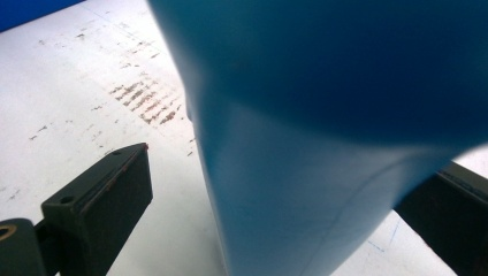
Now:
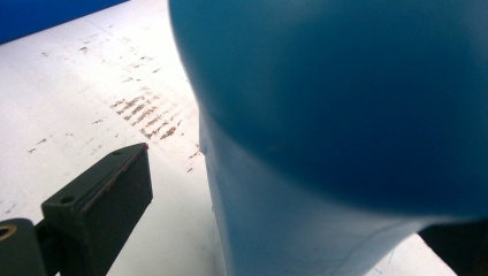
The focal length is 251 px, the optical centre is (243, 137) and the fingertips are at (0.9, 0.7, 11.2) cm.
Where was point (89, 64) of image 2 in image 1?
[86, 51]
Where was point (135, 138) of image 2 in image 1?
[135, 123]
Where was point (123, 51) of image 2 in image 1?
[121, 37]
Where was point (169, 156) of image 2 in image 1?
[169, 141]
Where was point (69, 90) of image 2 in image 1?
[67, 77]
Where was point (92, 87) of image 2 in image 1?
[90, 74]
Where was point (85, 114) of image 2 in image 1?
[84, 101]
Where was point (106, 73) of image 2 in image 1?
[104, 59]
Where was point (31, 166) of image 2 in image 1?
[33, 152]
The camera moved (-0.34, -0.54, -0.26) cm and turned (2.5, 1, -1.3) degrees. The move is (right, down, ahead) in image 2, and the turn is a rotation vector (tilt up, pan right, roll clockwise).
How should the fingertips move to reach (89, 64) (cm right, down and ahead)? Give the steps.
In image 1: (86, 51)
Lens distortion: small
With the camera's turn undone = (86, 51) rotated by (-2.5, -1, 1.3) degrees = (84, 59)
Shift in x = 84 - 89 = -5 px, too small to triangulate
Depth by eye: about 28.0 cm
Right of the camera: about -17.4 cm
Down from the camera: about -8.2 cm
From the fingertips = (right, down, depth) - fingertips = (-17.4, -8.2, 28.0) - (0.9, 0.7, 11.2) = (-18.3, -8.9, 16.8) cm
Is that point where the fingertips would close? no
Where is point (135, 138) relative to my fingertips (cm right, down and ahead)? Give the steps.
In image 1: (135, 123)
Lens distortion: small
With the camera's turn undone = (135, 123) rotated by (-2.5, -1, 1.3) degrees = (130, 131)
Shift in y = 131 - 138 = -7 px, too small to triangulate
Depth by eye: about 21.6 cm
Right of the camera = (x - centre x) * depth / focal length = (135 - 243) * 21.6 / 251 = -9.3 cm
Down from the camera = (y - centre y) * depth / focal length = (138 - 137) * 21.6 / 251 = 0.1 cm
From the fingertips = (right, down, depth) - fingertips = (-9.3, 0.1, 21.6) - (0.9, 0.7, 11.2) = (-10.2, -0.6, 10.4) cm
Is that point where the fingertips would close? no
